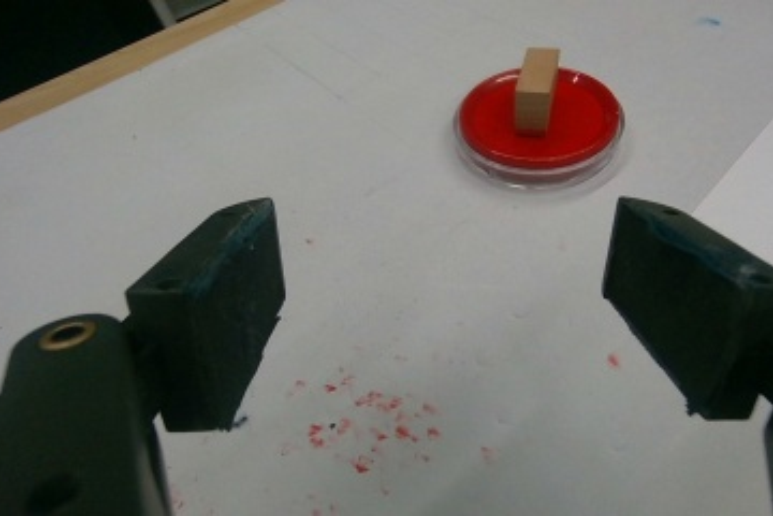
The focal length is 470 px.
Prompt: Turned upside down by a half turn, would the image show the dish at (x=582, y=130) in its left half?
Response: yes

Prompt: Suppose the photo fades out column by column, beginning on the left. Is the dish at (x=582, y=130) gone before the middle of the picture?
Response: no

